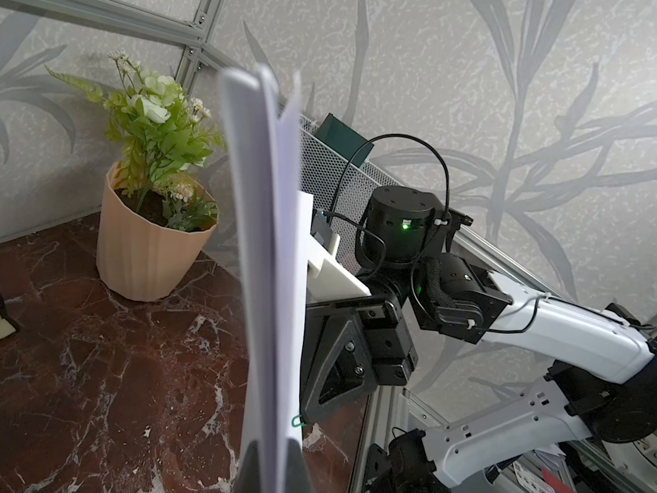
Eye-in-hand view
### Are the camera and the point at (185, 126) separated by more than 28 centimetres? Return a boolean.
true

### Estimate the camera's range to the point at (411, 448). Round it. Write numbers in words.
fifty-seven centimetres

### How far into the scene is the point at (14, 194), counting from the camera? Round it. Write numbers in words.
fifty-five centimetres

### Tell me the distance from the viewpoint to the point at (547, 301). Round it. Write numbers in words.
forty-three centimetres

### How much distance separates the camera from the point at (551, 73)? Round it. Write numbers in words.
sixty-seven centimetres

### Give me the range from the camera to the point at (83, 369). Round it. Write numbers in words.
forty-eight centimetres

